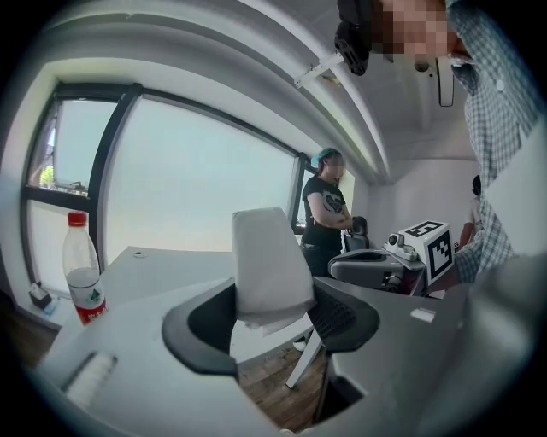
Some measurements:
Is the packet @ x=267, y=261 farther from the camera than the surface at x=202, y=174, or is it the other way around? surface at x=202, y=174
How far apart, point to point, are the surface at x=363, y=138 and the packet @ x=267, y=261 (meters)? Digits only. 1.743
Range to the surface at x=263, y=303 (meters)? Digits only. 0.071
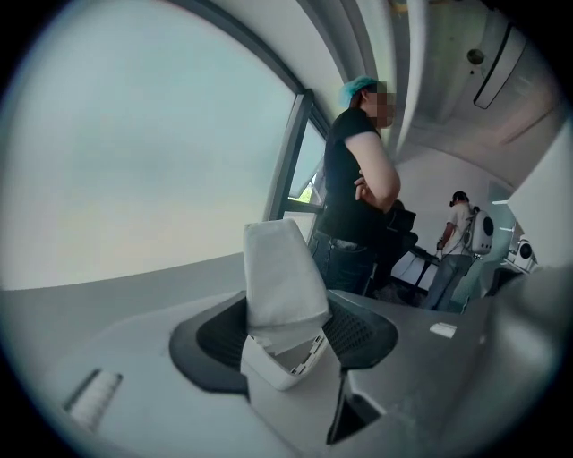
Is the white packet @ x=281, y=274 farther from the camera than the surface at x=321, y=231, or is it the other way around? surface at x=321, y=231
How far apart, point to point, are the white packet @ x=281, y=274 and the surface at x=346, y=115 (meters)? Digits only. 0.499
Range to the surface at x=346, y=115 (meters)? Digits only. 0.337
